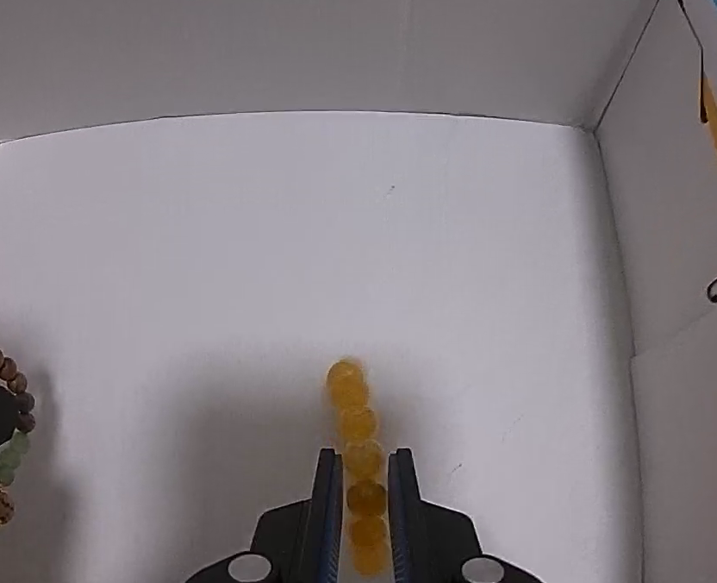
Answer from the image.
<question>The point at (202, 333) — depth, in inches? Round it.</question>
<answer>8 in</answer>
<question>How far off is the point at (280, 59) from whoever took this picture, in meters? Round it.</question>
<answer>0.21 m</answer>
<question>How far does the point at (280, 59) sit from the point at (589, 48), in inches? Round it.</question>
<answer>5 in</answer>
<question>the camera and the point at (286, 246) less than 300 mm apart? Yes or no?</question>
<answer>Yes</answer>
